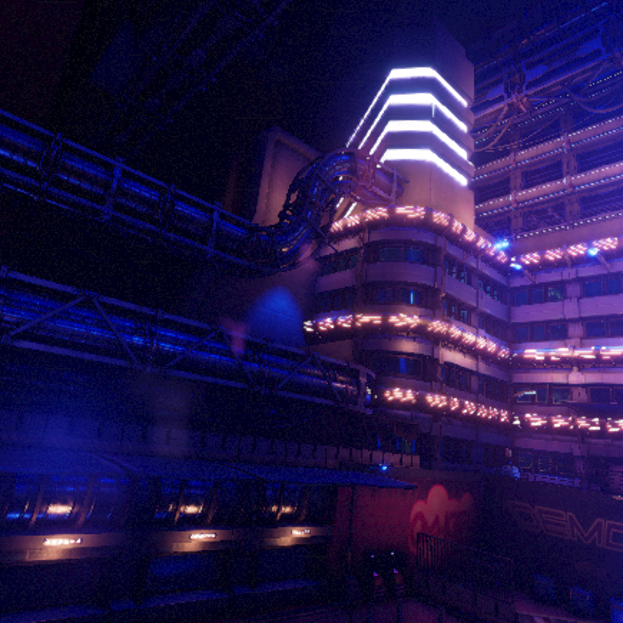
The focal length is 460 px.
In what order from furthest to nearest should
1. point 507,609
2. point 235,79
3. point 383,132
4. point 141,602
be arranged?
point 235,79
point 383,132
point 507,609
point 141,602

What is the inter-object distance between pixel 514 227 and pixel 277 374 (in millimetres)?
37786

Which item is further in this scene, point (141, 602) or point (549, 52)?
point (549, 52)

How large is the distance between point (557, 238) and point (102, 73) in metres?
42.5

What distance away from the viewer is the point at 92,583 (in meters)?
15.5

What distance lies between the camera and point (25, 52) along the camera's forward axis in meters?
25.6

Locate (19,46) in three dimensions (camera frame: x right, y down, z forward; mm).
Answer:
(-17455, -15840, 25371)

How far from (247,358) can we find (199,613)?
379 inches

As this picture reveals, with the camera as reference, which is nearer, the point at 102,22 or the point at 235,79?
the point at 102,22

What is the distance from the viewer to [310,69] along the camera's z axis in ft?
193

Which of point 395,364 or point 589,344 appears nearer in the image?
point 395,364

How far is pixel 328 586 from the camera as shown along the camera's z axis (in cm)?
2176

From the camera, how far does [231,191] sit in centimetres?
3697

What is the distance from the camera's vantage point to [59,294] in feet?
115

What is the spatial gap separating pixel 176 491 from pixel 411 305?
1929cm

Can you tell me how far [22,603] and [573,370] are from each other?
112 feet

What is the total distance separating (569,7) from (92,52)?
1753 inches

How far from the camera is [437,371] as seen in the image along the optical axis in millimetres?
30118

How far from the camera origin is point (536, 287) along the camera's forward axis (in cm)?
3764

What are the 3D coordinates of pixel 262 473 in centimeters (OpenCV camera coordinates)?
(-169, 543, 1567)

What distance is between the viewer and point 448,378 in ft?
105

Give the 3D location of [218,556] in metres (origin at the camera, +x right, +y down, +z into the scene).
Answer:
(-3.84, 9.91, 18.87)

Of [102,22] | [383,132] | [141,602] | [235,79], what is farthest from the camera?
[235,79]
